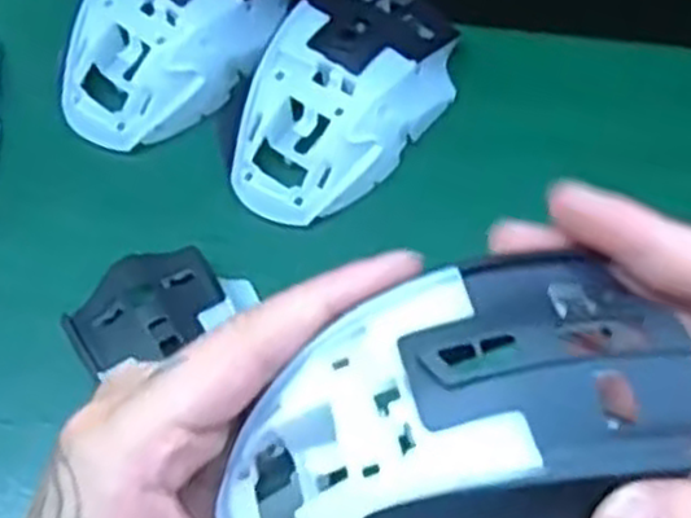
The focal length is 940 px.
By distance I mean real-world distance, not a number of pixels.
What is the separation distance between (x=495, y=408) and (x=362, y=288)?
4.5 cm

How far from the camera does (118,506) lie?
0.685ft

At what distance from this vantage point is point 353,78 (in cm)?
37.3

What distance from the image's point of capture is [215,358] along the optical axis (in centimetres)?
21.4

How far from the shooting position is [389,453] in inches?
7.83

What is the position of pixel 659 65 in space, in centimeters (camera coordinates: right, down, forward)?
(14.0, -8.6, 42.6)

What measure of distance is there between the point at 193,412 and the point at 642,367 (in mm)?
101

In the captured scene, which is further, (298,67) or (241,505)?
(298,67)

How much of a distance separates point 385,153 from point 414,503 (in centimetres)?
21.0

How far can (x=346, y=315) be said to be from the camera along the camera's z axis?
21.8cm

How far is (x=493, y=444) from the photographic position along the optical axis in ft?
0.632

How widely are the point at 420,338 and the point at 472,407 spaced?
0.021 m

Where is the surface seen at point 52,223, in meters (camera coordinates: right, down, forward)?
(-0.123, -0.014, 0.408)

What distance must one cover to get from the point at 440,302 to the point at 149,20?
0.744ft

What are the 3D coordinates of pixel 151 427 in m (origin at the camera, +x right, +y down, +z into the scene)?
(-0.044, 0.038, 0.211)

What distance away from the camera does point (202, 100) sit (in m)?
0.400

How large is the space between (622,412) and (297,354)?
0.075 m

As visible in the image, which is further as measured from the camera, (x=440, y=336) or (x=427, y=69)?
(x=427, y=69)

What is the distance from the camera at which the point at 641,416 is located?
0.650ft

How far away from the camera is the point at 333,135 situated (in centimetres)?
37.0

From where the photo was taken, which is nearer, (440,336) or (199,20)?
(440,336)
